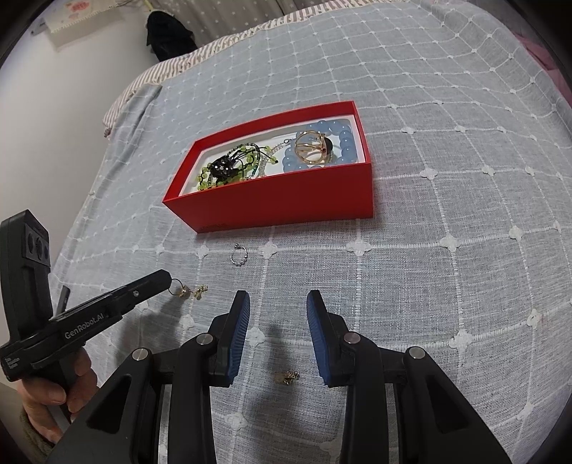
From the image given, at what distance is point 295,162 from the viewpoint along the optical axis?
16.5 cm

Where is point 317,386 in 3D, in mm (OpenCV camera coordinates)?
(24, 92, 114)

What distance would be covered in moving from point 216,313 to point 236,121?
33.0 centimetres

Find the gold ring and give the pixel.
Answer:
(177, 290)

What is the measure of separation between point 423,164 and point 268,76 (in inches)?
18.41

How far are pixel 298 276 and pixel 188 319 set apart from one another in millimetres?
108

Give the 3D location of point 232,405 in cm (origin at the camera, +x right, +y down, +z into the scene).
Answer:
(-3.4, 12.0, 12.4)

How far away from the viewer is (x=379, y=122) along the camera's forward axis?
0.21 m

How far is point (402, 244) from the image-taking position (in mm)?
139

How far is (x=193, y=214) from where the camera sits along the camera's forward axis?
194 mm

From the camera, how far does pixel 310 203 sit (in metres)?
0.16

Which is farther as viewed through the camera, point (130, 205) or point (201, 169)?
point (130, 205)

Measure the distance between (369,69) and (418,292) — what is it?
42.2 cm

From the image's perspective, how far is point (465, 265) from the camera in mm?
110

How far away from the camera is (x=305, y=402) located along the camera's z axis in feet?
0.36

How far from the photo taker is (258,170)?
0.18 m

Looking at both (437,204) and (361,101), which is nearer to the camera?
(437,204)

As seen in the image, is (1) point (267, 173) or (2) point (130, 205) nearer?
(1) point (267, 173)
